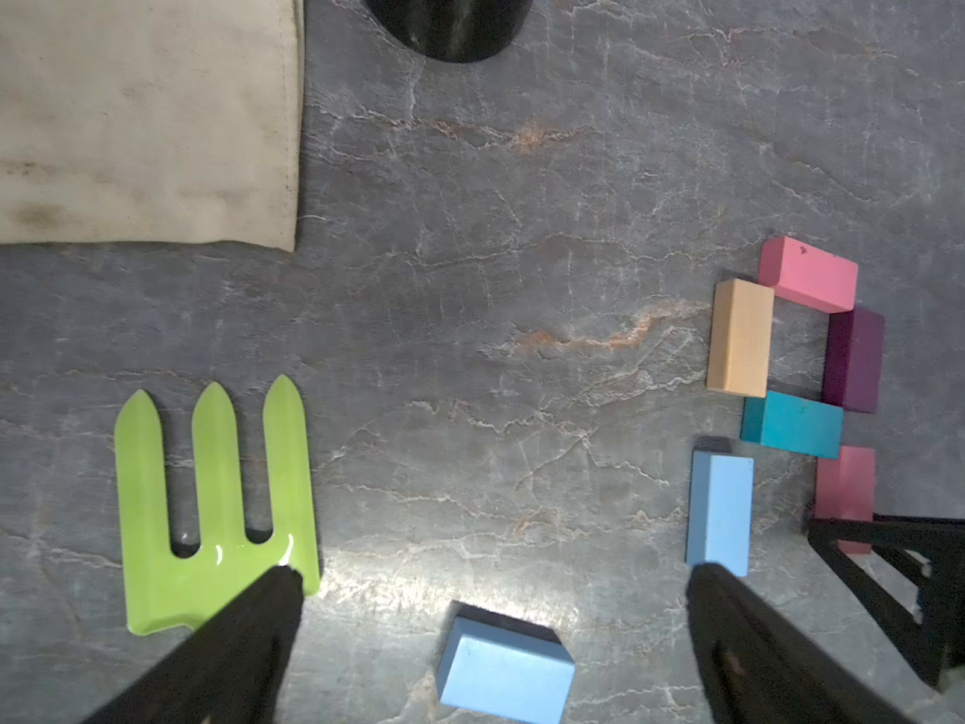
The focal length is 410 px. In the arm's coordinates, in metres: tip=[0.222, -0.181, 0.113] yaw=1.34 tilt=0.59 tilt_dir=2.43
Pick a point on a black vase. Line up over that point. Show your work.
Black vase: pixel (459, 31)
Going straight down, the gripper lands at: (421, 481)
Gap right in the image ~ 0.013 m
Gap up in the image ~ 0.194 m
Image right, in the arm's axes = (cos(yaw), sin(yaw)) = (cos(1.34), sin(1.34)) = (0.229, 0.973)
Image up, in the arm's axes = (-sin(yaw), cos(yaw)) = (-0.973, 0.229)
Move = gap right * image right + gap up * image up = 0.013 * (0.229, 0.973) + 0.194 * (-0.973, 0.229) = (-0.186, 0.057) m
Goal = tip + move = (0.222, -0.181) + (-0.186, 0.057) = (0.036, -0.124) m
Distance to move = sqrt((-0.186)**2 + 0.057**2) = 0.195 m
Already lined up (within 0.02 m)? 0.195 >= 0.02, so no
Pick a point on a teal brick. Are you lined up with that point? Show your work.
Teal brick: pixel (789, 423)
Going straight down, the gripper lands at: (421, 481)
Gap right in the image ~ 0.208 m
Gap up in the image ~ 0.020 m
Image right, in the arm's axes = (cos(yaw), sin(yaw)) = (cos(1.34), sin(1.34)) = (0.229, 0.973)
Image up, in the arm's axes = (-sin(yaw), cos(yaw)) = (-0.973, 0.229)
Move = gap right * image right + gap up * image up = 0.208 * (0.229, 0.973) + 0.020 * (-0.973, 0.229) = (0.028, 0.207) m
Goal = tip + move = (0.222, -0.181) + (0.028, 0.207) = (0.250, 0.026) m
Distance to move = sqrt(0.028**2 + 0.207**2) = 0.209 m
Lined up (within 0.02 m)? 0.209 >= 0.02, so no
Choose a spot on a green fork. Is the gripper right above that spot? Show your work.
Green fork: pixel (177, 592)
Going straight down, the gripper lands at: (421, 481)
Gap right in the image ~ -0.097 m
Gap up in the image ~ -0.033 m
Image right, in the arm's axes = (cos(yaw), sin(yaw)) = (cos(1.34), sin(1.34)) = (0.229, 0.973)
Image up, in the arm's axes = (-sin(yaw), cos(yaw)) = (-0.973, 0.229)
Move = gap right * image right + gap up * image up = -0.097 * (0.229, 0.973) + (-0.033) * (-0.973, 0.229) = (0.010, -0.102) m
Goal = tip + move = (0.222, -0.181) + (0.010, -0.102) = (0.232, -0.283) m
Distance to move = sqrt(0.010**2 + (-0.102)**2) = 0.102 m
Lined up (within 0.02 m)? 0.102 >= 0.02, so no
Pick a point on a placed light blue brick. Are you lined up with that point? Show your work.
Placed light blue brick: pixel (503, 672)
Going straight down, the gripper lands at: (421, 481)
Gap right in the image ~ 0.035 m
Gap up in the image ~ -0.080 m
Image right, in the arm's axes = (cos(yaw), sin(yaw)) = (cos(1.34), sin(1.34)) = (0.229, 0.973)
Image up, in the arm's axes = (-sin(yaw), cos(yaw)) = (-0.973, 0.229)
Move = gap right * image right + gap up * image up = 0.035 * (0.229, 0.973) + (-0.080) * (-0.973, 0.229) = (0.086, 0.016) m
Goal = tip + move = (0.222, -0.181) + (0.086, 0.016) = (0.308, -0.165) m
Distance to move = sqrt(0.086**2 + 0.016**2) = 0.087 m
Lined up (within 0.02 m)? 0.087 >= 0.02, so no
